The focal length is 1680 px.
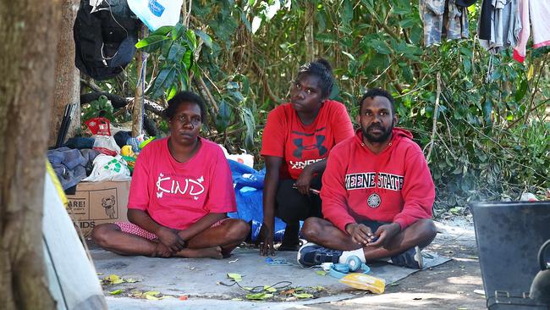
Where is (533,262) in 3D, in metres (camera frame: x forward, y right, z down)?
(6.23, 0.96, 0.40)

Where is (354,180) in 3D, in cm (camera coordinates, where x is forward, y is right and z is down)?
(1017, 48, 16)

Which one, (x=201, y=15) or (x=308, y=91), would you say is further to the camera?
(x=201, y=15)

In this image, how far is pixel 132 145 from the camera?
12499 mm

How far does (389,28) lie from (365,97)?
22.8 feet

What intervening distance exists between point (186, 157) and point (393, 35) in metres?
6.39

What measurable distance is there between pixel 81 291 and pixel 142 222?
5032mm

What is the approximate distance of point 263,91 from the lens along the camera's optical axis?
18.2 m

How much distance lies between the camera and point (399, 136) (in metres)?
10.3

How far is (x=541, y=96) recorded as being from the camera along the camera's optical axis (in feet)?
71.0

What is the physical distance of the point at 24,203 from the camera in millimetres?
4296

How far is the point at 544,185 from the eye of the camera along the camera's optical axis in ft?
51.3

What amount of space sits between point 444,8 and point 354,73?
405cm

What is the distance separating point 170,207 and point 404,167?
5.04ft

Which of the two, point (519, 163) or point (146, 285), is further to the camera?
point (519, 163)

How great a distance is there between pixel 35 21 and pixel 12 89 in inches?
7.1

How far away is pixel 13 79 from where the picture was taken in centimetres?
420

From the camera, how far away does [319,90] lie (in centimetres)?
1076

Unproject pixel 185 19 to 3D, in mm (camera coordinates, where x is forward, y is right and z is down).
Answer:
(11923, -634, -965)

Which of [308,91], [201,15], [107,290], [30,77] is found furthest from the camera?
[201,15]

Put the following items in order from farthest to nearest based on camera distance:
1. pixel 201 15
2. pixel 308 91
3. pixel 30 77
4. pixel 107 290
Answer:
pixel 201 15
pixel 308 91
pixel 107 290
pixel 30 77

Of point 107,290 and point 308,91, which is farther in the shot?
point 308,91

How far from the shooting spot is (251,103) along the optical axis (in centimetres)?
1670
